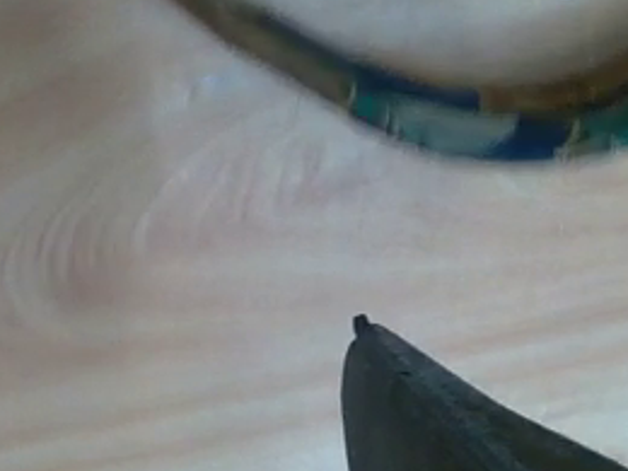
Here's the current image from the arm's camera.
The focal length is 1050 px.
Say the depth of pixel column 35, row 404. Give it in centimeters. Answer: 21 cm.
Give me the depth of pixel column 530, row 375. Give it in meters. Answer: 0.25 m.
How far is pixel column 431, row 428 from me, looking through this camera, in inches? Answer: 5 in.
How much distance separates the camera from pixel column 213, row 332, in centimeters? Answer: 22 cm.
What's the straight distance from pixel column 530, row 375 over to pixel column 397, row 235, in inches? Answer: 2 in.
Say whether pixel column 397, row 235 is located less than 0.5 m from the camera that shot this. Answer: Yes.
